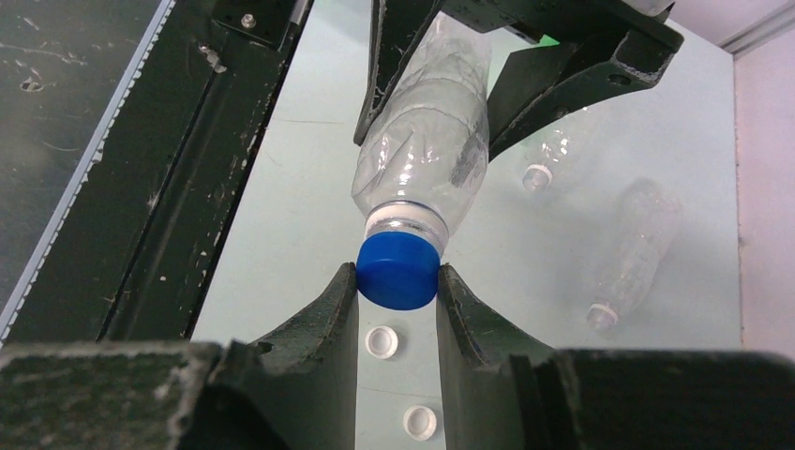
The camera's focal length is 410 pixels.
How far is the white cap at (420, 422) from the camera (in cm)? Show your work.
True size ≈ 3.3 cm
Endpoints: (403, 422), (436, 422)
Size in pixels = 436 - 403 = 33 px
Distance from the camera = focal length * true size / size in pixels = 410 * 3.3 / 33 = 41.0 cm
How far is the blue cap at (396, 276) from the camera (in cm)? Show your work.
True size ≈ 2.7 cm
Endpoints: (392, 308), (402, 233)
Size in pixels = sqrt((402 - 392)^2 + (308 - 233)^2) = 76 px
Distance from the camera = focal length * true size / size in pixels = 410 * 2.7 / 76 = 14.6 cm
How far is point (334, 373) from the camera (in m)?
0.08
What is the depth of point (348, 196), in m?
0.43
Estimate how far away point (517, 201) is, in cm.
49.7
